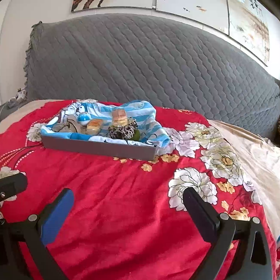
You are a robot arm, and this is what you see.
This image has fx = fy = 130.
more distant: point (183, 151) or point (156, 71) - Point (156, 71).
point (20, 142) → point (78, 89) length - 472 millimetres.
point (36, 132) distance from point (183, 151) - 451 millimetres.
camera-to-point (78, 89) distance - 646 millimetres.
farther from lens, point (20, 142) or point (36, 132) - Point (36, 132).
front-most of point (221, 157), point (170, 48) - Point (221, 157).
